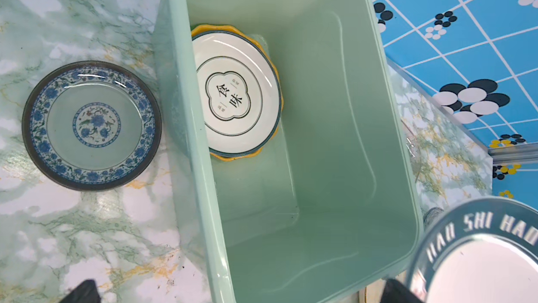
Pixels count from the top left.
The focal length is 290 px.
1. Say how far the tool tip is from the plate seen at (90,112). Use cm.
Looks like 33.5 centimetres.
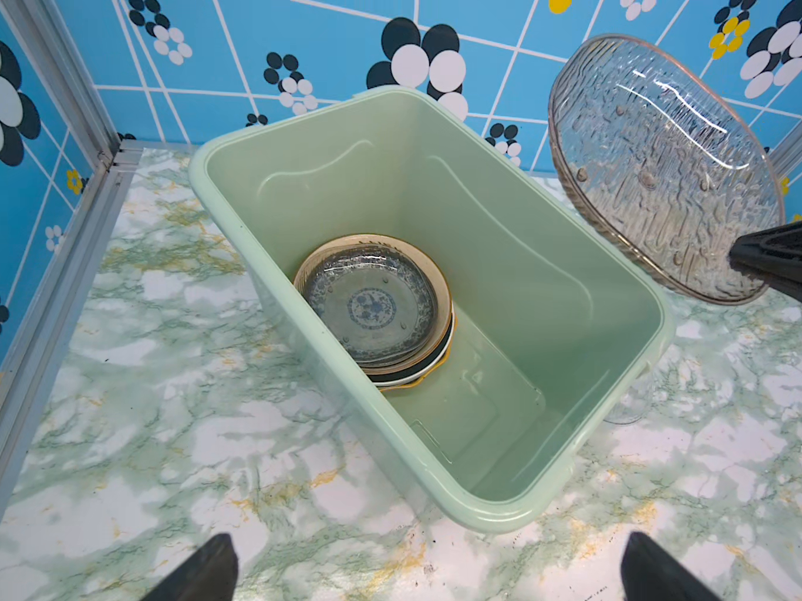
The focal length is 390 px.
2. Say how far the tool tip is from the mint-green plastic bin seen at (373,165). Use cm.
Looks like 42.8 centimetres.
